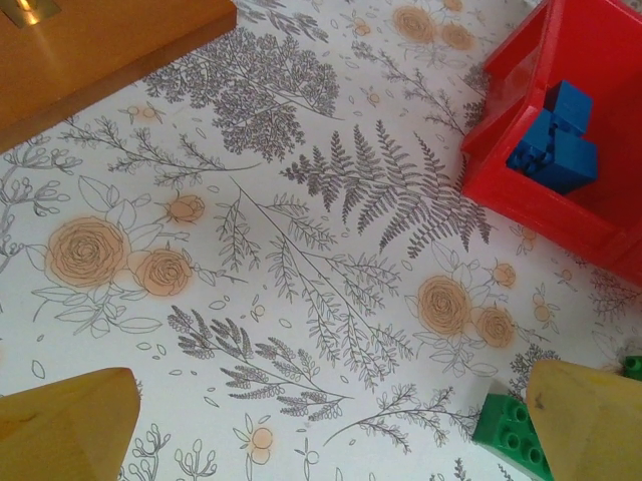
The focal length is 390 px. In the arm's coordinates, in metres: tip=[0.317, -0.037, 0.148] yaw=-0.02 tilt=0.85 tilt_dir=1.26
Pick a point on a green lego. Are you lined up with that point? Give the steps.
Green lego: pixel (512, 426)
Going straight down, the gripper lands at: (256, 384)
Error right in the image: about 0.147 m
Error up in the image: about -0.025 m
Image right, in the arm's axes = (cos(yaw), sin(yaw)) = (cos(-0.02), sin(-0.02)) = (1.000, -0.020)
Image up, in the arm's axes = (-sin(yaw), cos(yaw)) = (0.020, 1.000)
Move = error right * image right + error up * image up = 0.147 * (1.000, -0.020) + (-0.025) * (0.020, 1.000) = (0.146, -0.028) m
Goal = tip + move = (0.317, -0.037) + (0.146, -0.028) = (0.463, -0.065) m
Distance to move = sqrt(0.146^2 + (-0.028)^2) = 0.149 m
Lined up (within 0.02 m)? 0.149 >= 0.02, so no
